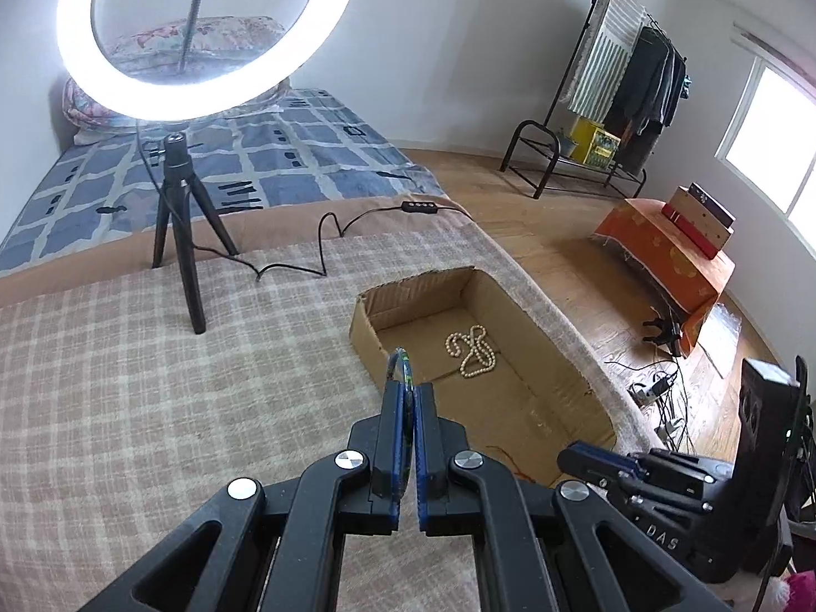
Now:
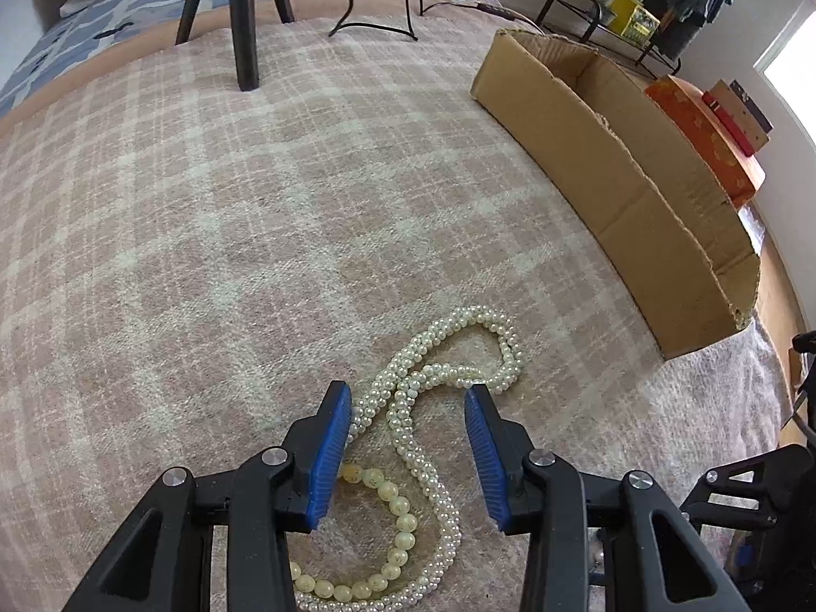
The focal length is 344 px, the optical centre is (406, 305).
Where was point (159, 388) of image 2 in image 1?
[146, 524]
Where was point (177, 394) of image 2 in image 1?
[155, 529]
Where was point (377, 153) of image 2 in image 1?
[267, 407]
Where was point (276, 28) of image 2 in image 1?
[221, 265]
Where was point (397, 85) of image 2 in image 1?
[295, 338]
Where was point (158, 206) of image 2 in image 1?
[144, 425]
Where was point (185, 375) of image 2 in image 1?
[160, 521]
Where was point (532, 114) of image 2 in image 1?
[377, 368]
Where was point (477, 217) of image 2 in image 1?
[323, 453]
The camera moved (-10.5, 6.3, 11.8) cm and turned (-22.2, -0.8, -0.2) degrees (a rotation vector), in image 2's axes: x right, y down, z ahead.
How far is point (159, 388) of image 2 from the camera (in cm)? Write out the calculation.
Match in image 1: (146, 524)
Lens distortion: too large to triangulate
Depth: about 11.0 cm
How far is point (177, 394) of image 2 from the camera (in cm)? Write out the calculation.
Match in image 1: (155, 529)
Lens distortion: too large to triangulate
Depth: about 11.2 cm
